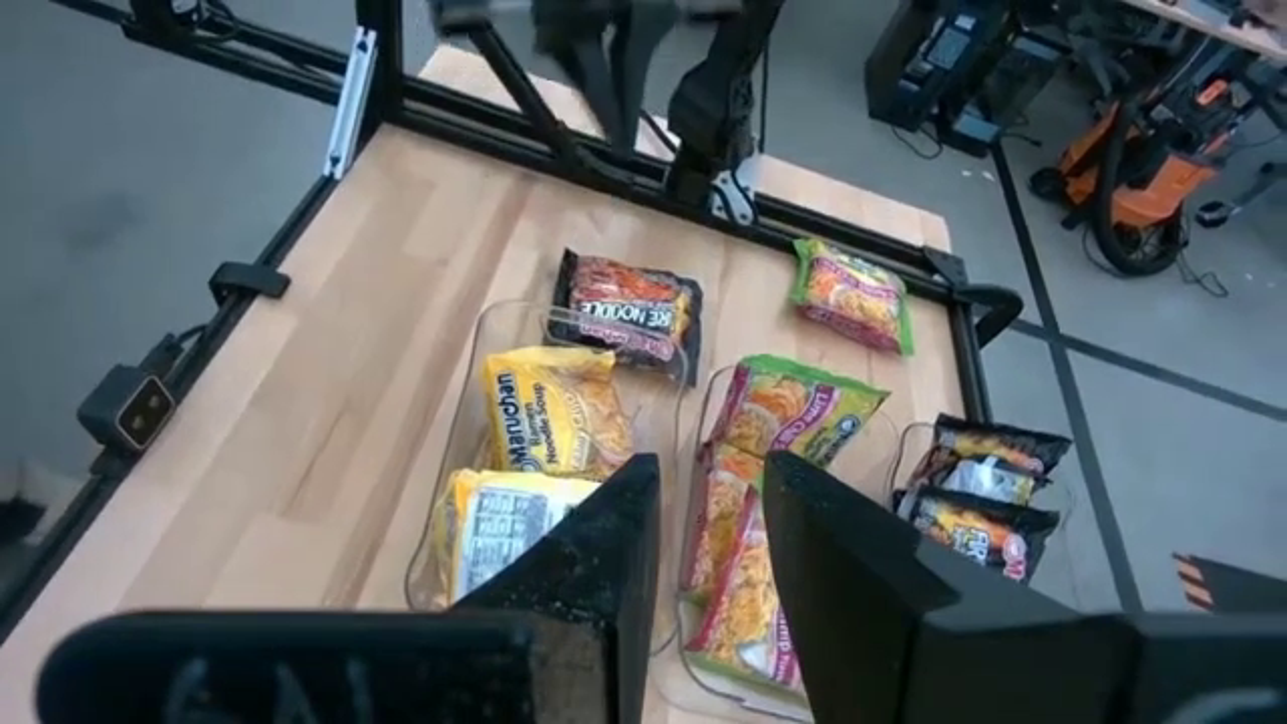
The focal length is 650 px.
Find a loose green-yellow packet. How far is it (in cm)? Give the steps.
Pixel: (855, 294)
Edge pixels: (797, 271), (909, 325)
Apparent span = √((909 − 797)² + (325 − 271)²) = 124 px
Physical span ≈ 14.7 cm
Depth = focal length × physical span / apparent span = 650 × 14.7 / 124 = 77.1 cm
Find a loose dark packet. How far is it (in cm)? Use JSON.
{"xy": [628, 308], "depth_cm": 63.4}
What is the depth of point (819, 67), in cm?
292.6
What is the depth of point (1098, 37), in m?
3.398
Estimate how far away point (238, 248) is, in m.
1.558
